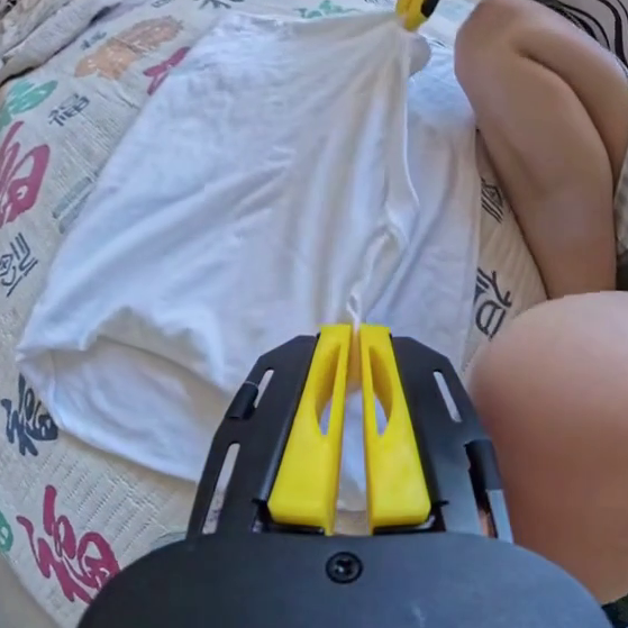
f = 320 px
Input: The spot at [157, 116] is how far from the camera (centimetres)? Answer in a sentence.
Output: It's roughly 31.6 centimetres from the lens.
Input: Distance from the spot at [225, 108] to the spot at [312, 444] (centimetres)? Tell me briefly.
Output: Roughly 37.9 centimetres.
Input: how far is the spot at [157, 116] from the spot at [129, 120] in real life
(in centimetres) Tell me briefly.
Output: ~4.1 centimetres
